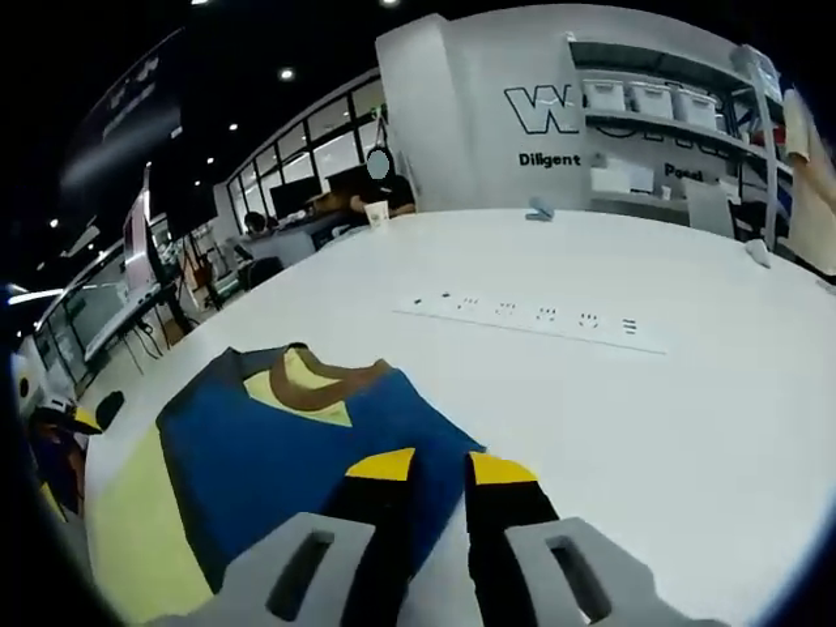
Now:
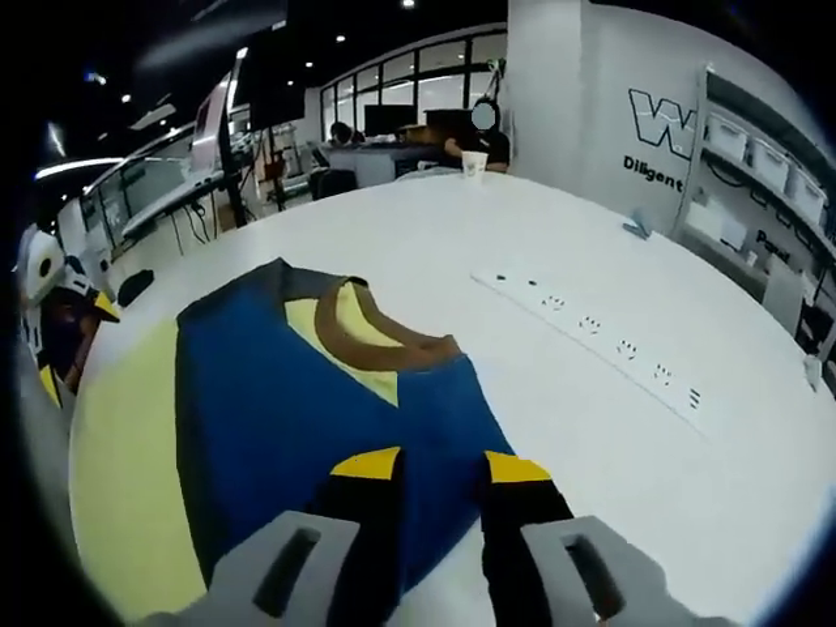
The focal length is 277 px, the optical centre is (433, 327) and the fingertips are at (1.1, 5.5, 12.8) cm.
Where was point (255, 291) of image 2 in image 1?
[216, 380]
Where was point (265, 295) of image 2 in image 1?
[226, 381]
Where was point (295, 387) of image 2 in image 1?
[267, 442]
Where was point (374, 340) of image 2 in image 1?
[320, 384]
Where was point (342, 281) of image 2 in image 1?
[285, 349]
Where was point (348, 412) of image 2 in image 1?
[313, 445]
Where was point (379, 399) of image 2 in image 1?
[335, 426]
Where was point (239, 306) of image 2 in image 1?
[206, 395]
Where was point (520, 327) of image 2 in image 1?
[442, 333]
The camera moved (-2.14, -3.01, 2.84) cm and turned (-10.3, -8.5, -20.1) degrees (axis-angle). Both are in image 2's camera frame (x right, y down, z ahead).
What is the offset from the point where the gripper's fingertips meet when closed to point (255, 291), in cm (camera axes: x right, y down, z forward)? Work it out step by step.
In image 1: (216, 380)
Lens distortion: noticeable, but triangulation still works here
Without the rotation = (216, 380) rotated by (10.3, 8.5, 20.1) degrees = (278, 264)
Disparity in y = 264 - 291 = -27 px
Pixels from centre = 264 - 327 = -63 px
Depth = (focal length · move down - pixels from centre · move ahead) / disparity = (277 · (-3.01) - (-63) · 2.84) / (-27) = (-833.77 - (-178.92)) / (-27) = -654.85 / (-27) = 24.3 cm
Right of the camera ≈ -18.4 cm
Down from the camera ≈ -3.7 cm
Offset = (right, down, depth) - fingertips = (-18.4, -3.7, 24.3) - (1.1, 5.5, 12.8) = (-19.5, -9.2, 11.5) cm
Would the fingertips close on that exact spot? no
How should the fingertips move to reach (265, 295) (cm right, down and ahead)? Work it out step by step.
In image 1: (226, 381)
Lens distortion: noticeable, but triangulation still works here
Without the rotation = (226, 381) rotated by (10.3, 8.5, 20.1) degrees = (286, 268)
Disparity in y = 268 - 295 = -27 px
Pixels from centre = 268 - 327 = -59 px
Depth = (focal length · move down - pixels from centre · move ahead) / disparity = (277 · (-3.01) - (-59) · 2.84) / (-27) = (-833.77 - (-167.56)) / (-27) = -666.21 / (-27) = 24.7 cm
Right of the camera ≈ -17.2 cm
Down from the camera ≈ -3.2 cm
Offset = (right, down, depth) - fingertips = (-17.2, -3.2, 24.7) - (1.1, 5.5, 12.8) = (-18.3, -8.7, 11.9) cm
Would the fingertips close on that exact spot? no
